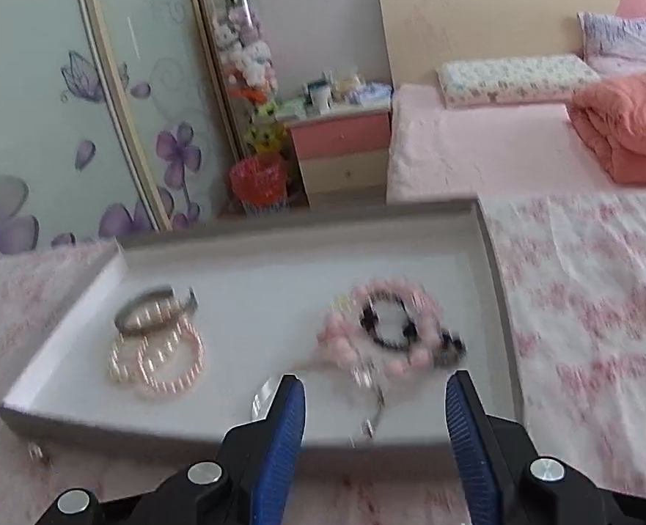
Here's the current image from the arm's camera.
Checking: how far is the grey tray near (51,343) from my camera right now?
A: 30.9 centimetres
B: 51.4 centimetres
A
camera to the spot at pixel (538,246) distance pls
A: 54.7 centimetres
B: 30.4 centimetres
B
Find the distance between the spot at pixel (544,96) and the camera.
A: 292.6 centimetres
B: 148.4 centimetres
B
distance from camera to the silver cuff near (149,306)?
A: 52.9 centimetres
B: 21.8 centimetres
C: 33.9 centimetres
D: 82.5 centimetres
C
